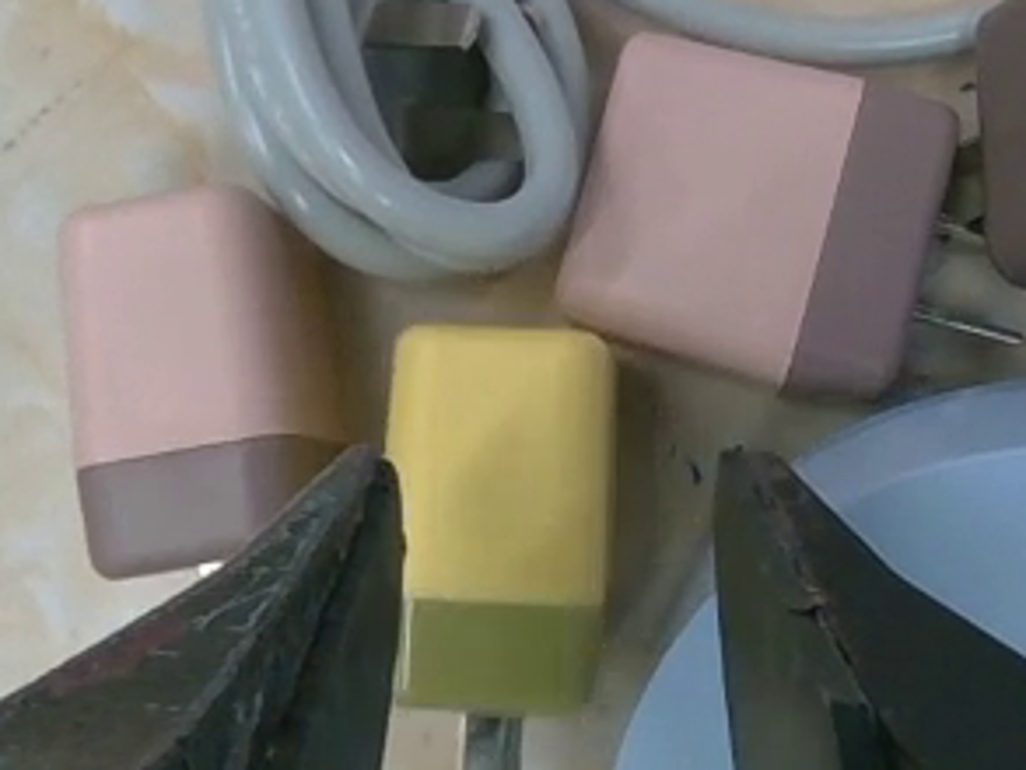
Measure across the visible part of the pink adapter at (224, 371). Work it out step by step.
Real size ≈ 3.1 cm
Edges: (70, 397), (332, 353)
Apparent size = sqrt((332 - 70)^2 + (397 - 353)^2) = 266 px
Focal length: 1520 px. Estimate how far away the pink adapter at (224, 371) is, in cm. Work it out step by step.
Distance = focal length * real size / apparent size = 1520 * 3.1 / 266 = 17.7 cm
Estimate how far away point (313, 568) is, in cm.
10.6
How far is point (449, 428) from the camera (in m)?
0.18
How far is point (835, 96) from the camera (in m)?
0.20
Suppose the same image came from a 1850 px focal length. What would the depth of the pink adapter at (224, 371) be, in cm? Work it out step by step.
Distance = focal length * real size / apparent size = 1850 * 3.1 / 266 = 21.6 cm
